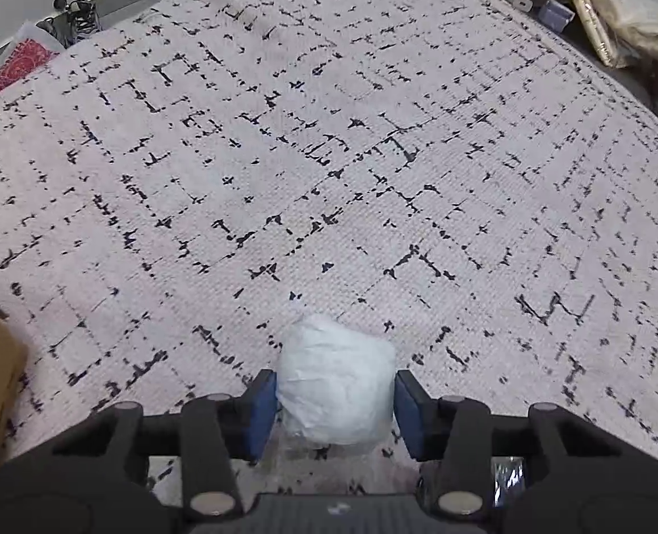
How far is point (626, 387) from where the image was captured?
0.622ft

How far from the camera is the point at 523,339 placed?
19.8 centimetres

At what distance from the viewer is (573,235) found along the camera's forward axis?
0.799 feet

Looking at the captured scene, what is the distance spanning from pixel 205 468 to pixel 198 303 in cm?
12.5

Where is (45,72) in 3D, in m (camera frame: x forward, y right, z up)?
(0.233, -0.207, 0.143)

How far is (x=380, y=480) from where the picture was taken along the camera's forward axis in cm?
15.9

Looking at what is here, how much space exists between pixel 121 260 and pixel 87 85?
0.145 metres

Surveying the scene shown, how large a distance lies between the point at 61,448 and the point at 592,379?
0.235 m

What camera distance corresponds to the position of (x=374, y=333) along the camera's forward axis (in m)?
0.189

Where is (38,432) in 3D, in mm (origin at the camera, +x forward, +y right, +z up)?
(146, -131, -73)

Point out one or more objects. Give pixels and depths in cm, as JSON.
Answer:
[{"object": "bed", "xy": [341, 156], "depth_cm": 23.7}]

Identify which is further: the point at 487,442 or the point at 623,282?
the point at 623,282

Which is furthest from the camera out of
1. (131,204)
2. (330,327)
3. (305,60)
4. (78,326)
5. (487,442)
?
(305,60)

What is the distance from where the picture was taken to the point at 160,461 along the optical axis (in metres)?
0.152

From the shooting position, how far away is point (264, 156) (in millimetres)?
231

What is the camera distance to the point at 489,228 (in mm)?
230

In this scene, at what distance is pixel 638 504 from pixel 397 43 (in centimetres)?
35.0

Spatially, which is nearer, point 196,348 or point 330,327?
point 330,327
